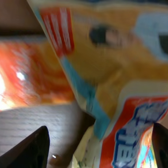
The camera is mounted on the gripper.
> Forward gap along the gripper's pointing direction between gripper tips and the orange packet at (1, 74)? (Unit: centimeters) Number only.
3.3
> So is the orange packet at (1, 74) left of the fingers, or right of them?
left
